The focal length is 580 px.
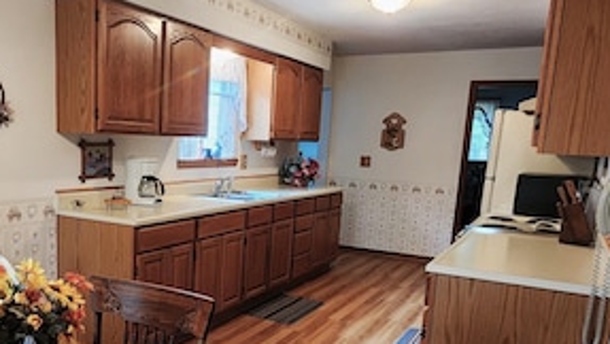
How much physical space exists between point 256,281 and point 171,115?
1417 mm

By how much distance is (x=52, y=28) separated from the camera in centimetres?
307

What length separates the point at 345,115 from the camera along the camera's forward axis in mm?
6849

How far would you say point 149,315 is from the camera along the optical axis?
1.54m

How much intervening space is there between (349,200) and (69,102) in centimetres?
431

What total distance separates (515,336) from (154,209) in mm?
2155

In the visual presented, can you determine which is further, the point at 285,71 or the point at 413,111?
the point at 413,111

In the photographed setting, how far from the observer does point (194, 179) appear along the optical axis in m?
4.51

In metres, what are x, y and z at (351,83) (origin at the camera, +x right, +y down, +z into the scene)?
(0.46, -0.95, 6.82)

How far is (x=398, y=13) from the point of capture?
191 inches

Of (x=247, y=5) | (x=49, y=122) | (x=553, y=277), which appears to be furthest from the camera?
(x=247, y=5)

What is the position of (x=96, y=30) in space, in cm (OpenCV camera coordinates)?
(-110, -74, 300)

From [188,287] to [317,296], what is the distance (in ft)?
5.31

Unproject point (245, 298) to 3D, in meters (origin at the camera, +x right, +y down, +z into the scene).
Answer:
(-0.44, 0.93, 4.15)

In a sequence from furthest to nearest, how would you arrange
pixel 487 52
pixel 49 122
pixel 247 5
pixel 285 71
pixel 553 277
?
1. pixel 487 52
2. pixel 285 71
3. pixel 247 5
4. pixel 49 122
5. pixel 553 277

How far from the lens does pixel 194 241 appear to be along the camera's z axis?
139 inches

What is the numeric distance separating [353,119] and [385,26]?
164 cm

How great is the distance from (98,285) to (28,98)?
5.68 feet

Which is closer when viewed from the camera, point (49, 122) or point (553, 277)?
point (553, 277)

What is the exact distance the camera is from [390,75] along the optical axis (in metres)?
6.66

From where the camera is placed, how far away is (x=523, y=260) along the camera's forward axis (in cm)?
262

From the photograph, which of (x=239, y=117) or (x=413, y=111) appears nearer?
(x=239, y=117)

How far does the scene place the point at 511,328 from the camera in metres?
2.23
